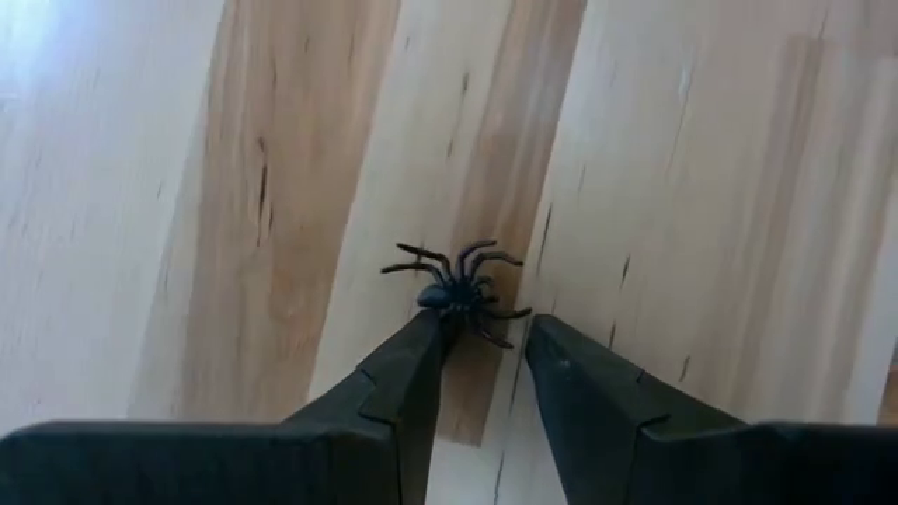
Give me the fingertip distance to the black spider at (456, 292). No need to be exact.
roughly 2 centimetres

